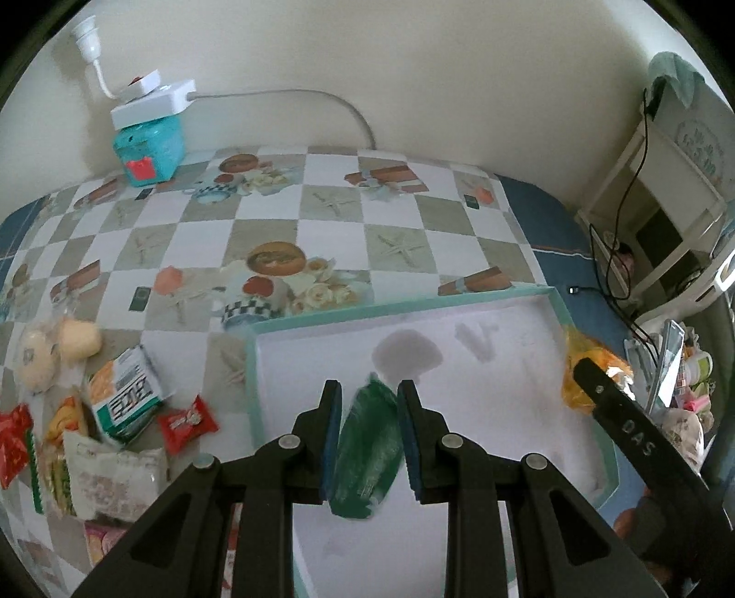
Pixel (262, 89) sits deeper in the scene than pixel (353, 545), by 10.4 centimetres.
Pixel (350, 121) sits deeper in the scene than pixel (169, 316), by 12.0 centimetres.
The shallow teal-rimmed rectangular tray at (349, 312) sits 19.8 centimetres from the camera.
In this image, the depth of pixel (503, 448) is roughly 19.3 centimetres.
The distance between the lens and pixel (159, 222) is 23.6 centimetres.
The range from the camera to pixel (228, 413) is 17.4 centimetres.
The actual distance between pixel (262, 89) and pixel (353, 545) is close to 46.4 centimetres.
